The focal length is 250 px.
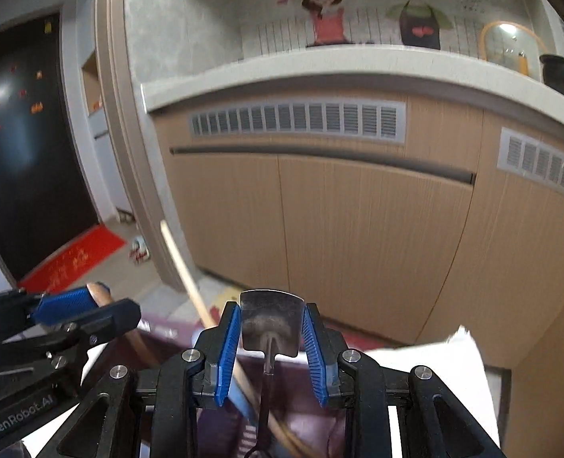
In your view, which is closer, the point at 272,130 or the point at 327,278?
the point at 272,130

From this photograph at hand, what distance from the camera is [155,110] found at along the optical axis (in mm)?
713

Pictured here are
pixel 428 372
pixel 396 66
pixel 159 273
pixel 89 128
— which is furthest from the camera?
pixel 89 128

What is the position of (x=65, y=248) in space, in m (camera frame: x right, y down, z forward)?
(-1.912, 0.135, 1.536)

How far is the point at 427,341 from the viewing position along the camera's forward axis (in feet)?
1.96

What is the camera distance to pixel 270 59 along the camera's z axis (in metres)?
0.43

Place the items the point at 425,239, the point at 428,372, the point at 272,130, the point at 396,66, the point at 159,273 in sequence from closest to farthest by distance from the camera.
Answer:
the point at 428,372, the point at 396,66, the point at 425,239, the point at 272,130, the point at 159,273

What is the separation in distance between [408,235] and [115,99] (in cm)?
95.7

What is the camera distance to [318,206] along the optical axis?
0.59 metres

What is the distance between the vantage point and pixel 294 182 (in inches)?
23.32

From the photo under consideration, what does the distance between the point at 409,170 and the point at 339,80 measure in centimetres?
22.3

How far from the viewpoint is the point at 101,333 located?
8.9 centimetres

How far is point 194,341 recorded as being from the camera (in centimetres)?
14.8

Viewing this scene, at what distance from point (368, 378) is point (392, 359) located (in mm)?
200

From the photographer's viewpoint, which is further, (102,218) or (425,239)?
(102,218)

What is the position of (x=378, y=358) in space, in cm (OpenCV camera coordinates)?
(10.6, 13.7, 22.2)

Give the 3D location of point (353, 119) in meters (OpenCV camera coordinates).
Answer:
(0.143, -0.219, 0.441)

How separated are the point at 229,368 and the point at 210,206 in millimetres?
775

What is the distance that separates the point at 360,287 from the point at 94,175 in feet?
7.13

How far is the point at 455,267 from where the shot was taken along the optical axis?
0.46 meters

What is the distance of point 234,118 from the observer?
0.58 m

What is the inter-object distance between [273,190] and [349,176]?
0.21 meters

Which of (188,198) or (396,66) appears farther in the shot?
(188,198)
